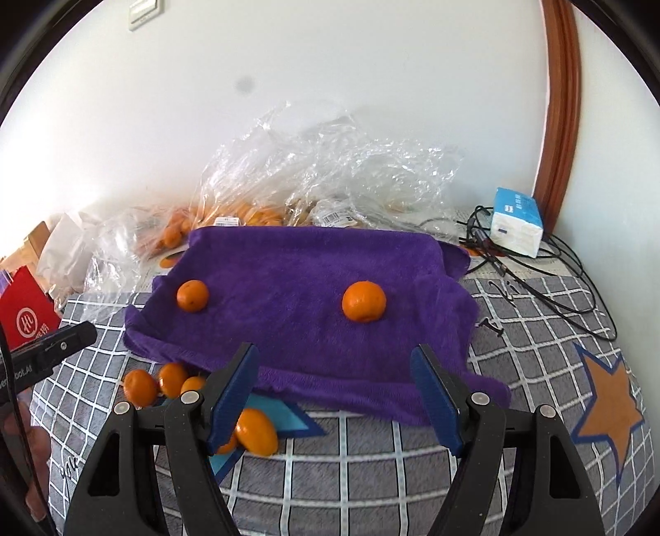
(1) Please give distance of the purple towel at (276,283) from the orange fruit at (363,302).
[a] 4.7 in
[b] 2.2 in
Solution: a
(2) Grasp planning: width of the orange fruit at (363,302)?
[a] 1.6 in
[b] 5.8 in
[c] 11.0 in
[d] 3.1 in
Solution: a
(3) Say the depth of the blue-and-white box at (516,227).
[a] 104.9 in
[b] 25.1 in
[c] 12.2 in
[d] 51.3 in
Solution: c
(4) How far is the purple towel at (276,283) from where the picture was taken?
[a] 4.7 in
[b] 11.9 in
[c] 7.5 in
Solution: b
